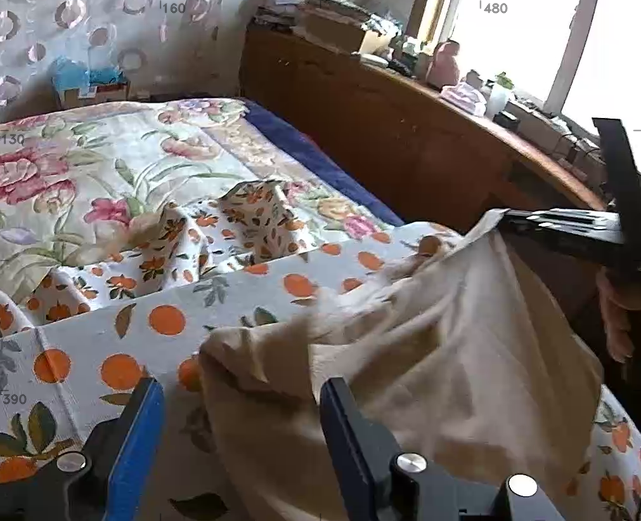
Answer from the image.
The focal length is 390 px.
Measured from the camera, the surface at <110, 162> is seventy-nine centimetres away.
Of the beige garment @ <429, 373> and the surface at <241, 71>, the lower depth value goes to the beige garment @ <429, 373>.
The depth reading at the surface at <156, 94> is one hundred sixty-four centimetres.
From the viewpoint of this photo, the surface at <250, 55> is one hundred ninety centimetres away.
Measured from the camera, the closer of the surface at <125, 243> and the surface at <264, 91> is the surface at <125, 243>.
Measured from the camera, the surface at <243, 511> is thirteen centimetres away.
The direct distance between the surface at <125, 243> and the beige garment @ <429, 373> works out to fifty-seven centimetres.
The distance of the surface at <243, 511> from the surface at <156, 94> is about one hundred ninety centimetres.
